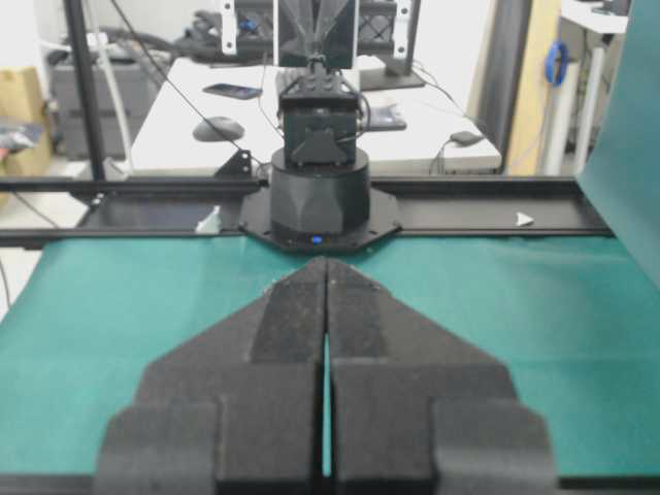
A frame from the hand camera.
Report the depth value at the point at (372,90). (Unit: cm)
143.0 centimetres
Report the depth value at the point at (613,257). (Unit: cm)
78.4 centimetres
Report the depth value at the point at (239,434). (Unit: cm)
7.9 centimetres
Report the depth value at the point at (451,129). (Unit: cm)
122.6 centimetres
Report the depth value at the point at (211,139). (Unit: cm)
114.1 centimetres
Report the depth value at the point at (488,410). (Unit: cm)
8.3 centimetres
